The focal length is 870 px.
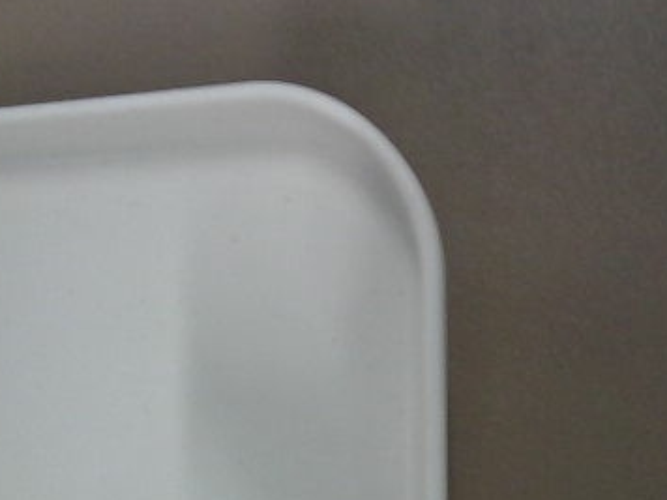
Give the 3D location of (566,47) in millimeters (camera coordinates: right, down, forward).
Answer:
(59, -51, 222)

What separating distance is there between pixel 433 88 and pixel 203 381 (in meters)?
0.10

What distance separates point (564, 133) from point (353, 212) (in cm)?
5.8

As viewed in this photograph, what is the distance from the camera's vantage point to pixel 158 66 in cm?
25.7

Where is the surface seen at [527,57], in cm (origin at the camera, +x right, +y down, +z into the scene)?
(5.0, -5.0, 22.5)

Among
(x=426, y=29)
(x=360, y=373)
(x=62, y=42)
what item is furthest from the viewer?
(x=62, y=42)

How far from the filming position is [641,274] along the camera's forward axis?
214mm

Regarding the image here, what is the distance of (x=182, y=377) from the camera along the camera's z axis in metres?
0.22

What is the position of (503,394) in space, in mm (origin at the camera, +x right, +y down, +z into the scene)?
(44, 38, 223)

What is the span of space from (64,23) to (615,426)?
196 mm

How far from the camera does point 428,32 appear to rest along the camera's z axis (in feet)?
0.76

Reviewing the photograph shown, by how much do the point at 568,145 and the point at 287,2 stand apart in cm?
8.7

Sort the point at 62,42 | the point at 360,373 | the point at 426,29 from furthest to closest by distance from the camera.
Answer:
the point at 62,42 → the point at 426,29 → the point at 360,373

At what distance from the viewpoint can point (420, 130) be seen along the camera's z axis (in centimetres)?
23.2

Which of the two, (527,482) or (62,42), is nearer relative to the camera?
(527,482)

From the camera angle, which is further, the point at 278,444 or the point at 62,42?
the point at 62,42

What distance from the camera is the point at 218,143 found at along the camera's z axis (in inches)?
8.82

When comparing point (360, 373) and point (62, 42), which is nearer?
point (360, 373)

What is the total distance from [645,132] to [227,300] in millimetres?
113

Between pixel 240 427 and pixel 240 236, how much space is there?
0.05m

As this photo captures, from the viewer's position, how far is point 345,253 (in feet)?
0.70

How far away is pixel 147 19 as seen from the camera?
0.850 feet

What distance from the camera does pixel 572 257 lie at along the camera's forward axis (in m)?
0.22
